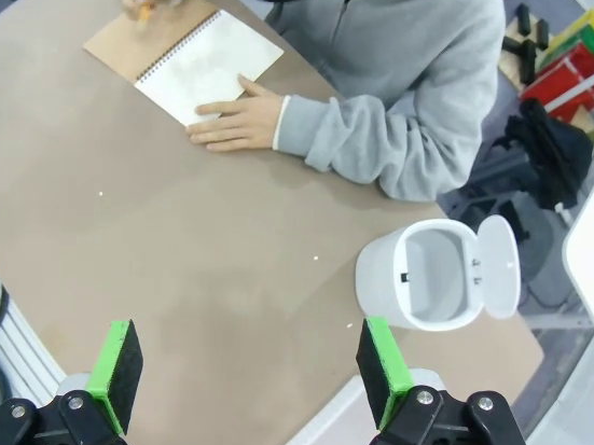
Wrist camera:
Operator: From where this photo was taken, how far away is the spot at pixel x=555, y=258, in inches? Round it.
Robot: 68
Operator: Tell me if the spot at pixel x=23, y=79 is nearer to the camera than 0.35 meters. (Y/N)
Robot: N
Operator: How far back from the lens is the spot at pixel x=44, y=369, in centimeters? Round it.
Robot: 57
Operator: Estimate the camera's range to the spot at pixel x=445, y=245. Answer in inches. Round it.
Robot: 20
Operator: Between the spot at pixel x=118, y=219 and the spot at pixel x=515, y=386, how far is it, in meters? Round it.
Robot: 0.72
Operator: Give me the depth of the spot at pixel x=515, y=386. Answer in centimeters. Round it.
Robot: 58
